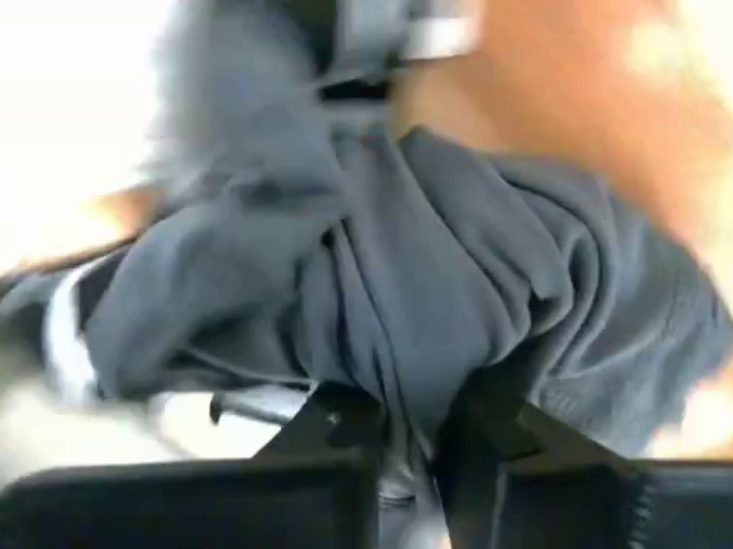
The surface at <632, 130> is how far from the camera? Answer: Around 0.133 m.
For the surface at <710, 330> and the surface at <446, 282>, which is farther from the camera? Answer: The surface at <710, 330>.
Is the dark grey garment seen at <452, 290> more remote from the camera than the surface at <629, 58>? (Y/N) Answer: N.
